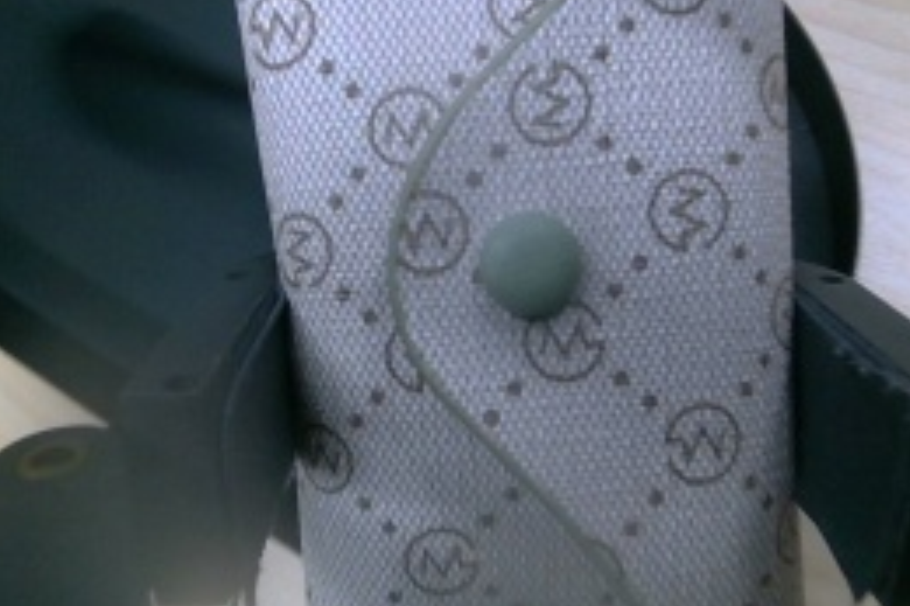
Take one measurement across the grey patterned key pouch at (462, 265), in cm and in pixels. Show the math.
Actual size ≈ 5.2 cm
Opposite edges: (282, 274), (789, 250)
Size in pixels = sqrt((789 - 282)^2 + (274 - 250)^2) = 508 px
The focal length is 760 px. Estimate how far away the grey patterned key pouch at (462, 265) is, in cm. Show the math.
Depth = focal length * actual size / size in pixels = 760 * 5.2 / 508 = 7.8 cm
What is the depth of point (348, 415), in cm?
8.0
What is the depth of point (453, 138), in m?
0.073
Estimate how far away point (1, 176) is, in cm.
24.7
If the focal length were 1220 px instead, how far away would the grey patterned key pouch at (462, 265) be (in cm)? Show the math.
Depth = focal length * actual size / size in pixels = 1220 * 5.2 / 508 = 12.5 cm
